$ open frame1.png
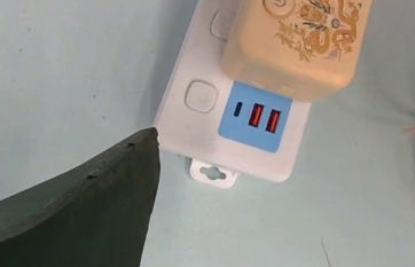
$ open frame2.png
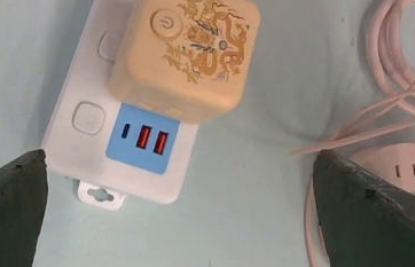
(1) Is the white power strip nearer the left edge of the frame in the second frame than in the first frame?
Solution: yes
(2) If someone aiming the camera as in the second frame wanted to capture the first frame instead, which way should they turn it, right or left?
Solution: left
